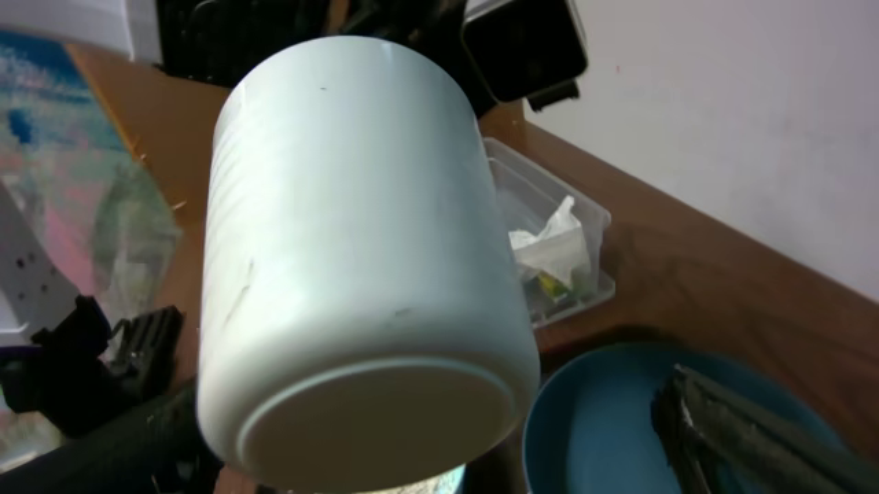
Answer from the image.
The displacement from the fingertips to the blue bowl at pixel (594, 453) in the end-effector frame is 13 centimetres right, 23 centimetres down and 19 centimetres forward.
